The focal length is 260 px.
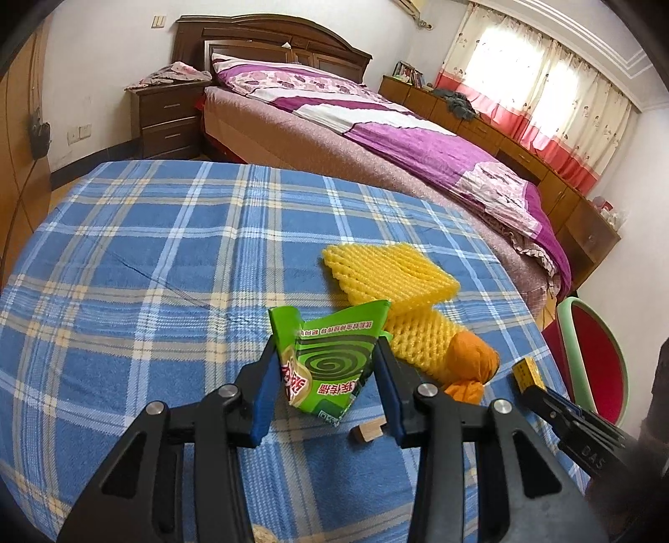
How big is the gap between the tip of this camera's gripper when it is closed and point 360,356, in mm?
30

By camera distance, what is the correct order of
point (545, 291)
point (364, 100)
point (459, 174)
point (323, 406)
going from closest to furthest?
point (323, 406) < point (545, 291) < point (459, 174) < point (364, 100)

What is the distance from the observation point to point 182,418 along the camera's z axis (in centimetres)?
6.2

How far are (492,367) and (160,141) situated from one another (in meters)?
1.65

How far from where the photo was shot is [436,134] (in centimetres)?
130.1

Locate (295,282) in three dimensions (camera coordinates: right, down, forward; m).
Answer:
(-0.026, 0.004, 0.185)

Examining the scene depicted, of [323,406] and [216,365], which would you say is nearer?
[323,406]

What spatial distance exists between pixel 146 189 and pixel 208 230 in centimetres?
10.6

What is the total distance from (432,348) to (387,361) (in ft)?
0.29

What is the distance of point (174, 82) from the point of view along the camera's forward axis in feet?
2.98

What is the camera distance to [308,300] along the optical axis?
0.581ft

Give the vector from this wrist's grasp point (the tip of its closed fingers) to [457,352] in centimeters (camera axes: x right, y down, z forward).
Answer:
(7.4, 1.0, 0.3)

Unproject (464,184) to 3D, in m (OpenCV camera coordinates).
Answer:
(0.402, -0.279, 0.669)

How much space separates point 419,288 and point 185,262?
16.8cm

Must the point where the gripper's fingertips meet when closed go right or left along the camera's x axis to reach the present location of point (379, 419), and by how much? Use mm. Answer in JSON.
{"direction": "right", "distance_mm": 26}

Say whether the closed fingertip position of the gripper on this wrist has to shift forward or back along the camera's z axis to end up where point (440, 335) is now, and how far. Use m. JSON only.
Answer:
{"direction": "forward", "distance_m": 0.041}

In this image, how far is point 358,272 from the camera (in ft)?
0.59

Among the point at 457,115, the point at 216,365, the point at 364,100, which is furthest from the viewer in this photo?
the point at 457,115

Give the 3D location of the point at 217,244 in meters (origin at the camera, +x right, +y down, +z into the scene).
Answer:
(-0.089, -0.025, 0.186)

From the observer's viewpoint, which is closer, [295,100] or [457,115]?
[295,100]

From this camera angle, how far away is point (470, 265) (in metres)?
0.28

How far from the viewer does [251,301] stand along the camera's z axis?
162 millimetres

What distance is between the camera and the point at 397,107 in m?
1.82

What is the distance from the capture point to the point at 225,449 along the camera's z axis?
5.0cm

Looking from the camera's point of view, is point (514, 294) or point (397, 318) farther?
point (514, 294)

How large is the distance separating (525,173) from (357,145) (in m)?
2.51

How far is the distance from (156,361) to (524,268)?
783 millimetres
